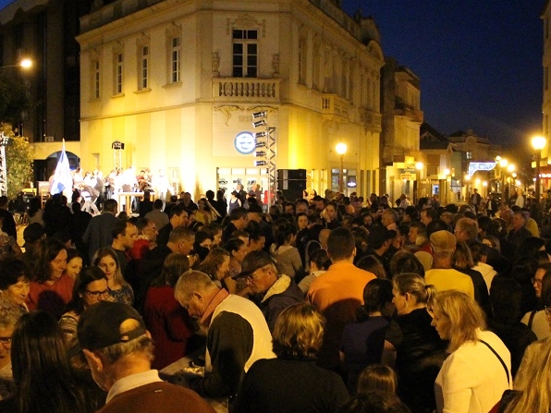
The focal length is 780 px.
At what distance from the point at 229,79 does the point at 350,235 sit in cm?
2584

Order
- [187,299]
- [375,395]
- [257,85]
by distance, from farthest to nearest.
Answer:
[257,85]
[187,299]
[375,395]

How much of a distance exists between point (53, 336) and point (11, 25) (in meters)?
50.9

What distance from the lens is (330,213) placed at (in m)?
13.3

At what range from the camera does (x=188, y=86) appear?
3273 cm

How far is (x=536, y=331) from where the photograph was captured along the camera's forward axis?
582cm

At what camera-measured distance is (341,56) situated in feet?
135

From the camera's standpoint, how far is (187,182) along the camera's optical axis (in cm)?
3269

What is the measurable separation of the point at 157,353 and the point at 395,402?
3178mm

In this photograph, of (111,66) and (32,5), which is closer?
(111,66)

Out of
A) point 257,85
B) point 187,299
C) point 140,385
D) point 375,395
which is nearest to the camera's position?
point 140,385

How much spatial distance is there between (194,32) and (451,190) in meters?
52.6

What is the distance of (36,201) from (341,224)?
7.48 meters

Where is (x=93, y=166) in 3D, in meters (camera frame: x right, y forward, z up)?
(-9.41, 40.01, 2.06)

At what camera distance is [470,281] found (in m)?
6.58

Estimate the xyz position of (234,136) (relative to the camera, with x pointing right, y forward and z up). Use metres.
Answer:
(-1.70, 31.94, 2.87)

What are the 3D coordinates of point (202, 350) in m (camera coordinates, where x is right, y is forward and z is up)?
(-0.54, 5.62, -1.05)

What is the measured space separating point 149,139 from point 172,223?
971 inches

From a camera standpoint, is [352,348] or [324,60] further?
[324,60]

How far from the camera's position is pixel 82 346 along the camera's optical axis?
2614mm

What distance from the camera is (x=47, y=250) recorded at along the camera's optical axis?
6.74 metres

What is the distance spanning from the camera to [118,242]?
8822mm

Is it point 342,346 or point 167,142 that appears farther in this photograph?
point 167,142
